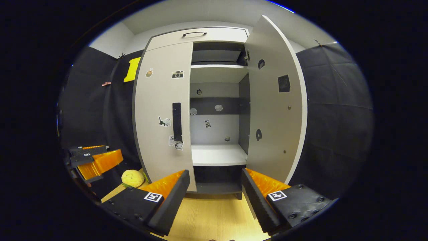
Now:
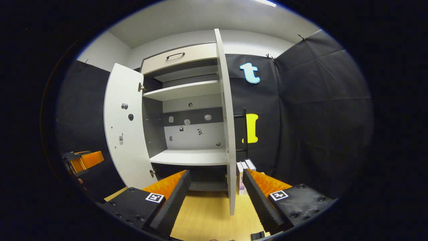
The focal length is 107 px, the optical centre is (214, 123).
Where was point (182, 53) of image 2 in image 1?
[203, 32]
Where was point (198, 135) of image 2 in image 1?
[205, 128]
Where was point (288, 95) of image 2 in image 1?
hidden
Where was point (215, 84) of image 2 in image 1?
[241, 71]
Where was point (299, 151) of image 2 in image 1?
[304, 151]
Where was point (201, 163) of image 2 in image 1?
[215, 163]
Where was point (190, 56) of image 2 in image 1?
[212, 36]
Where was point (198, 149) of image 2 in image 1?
[205, 144]
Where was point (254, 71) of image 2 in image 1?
hidden
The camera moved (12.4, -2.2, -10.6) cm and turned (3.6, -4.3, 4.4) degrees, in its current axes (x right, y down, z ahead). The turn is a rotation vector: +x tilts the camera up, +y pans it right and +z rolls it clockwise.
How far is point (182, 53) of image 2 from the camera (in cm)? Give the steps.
In image 1: (203, 32)
Lens distortion: too large to triangulate
Depth ≈ 50.3 cm
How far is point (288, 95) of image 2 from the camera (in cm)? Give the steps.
In image 1: hidden, so can't triangulate
Depth ≈ 83.2 cm
